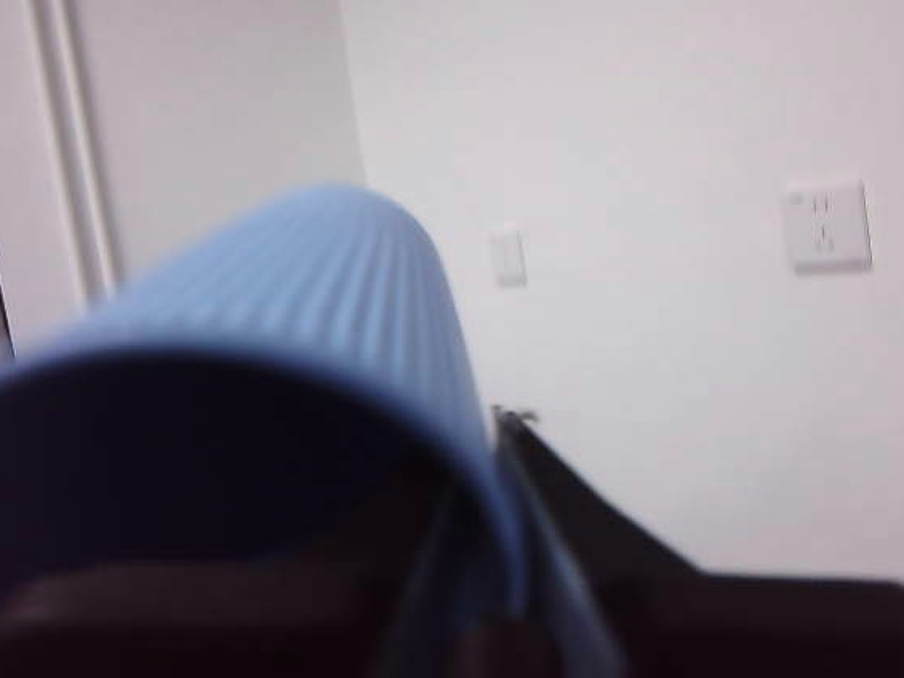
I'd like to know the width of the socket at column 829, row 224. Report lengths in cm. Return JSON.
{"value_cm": 8.3}
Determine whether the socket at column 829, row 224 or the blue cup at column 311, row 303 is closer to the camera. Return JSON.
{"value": "blue cup"}
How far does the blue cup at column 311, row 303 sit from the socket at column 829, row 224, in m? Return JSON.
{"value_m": 0.749}
